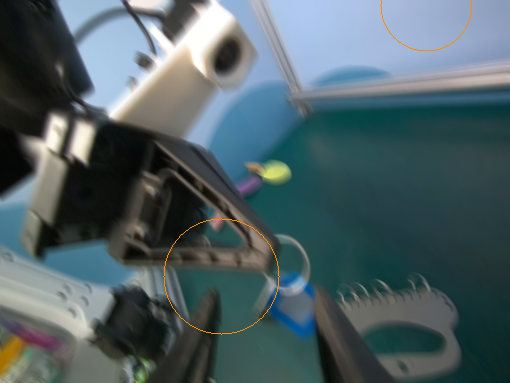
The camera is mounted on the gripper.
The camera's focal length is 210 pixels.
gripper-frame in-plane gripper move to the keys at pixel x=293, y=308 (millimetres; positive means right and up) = 15, -8
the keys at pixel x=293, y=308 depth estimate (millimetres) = 98
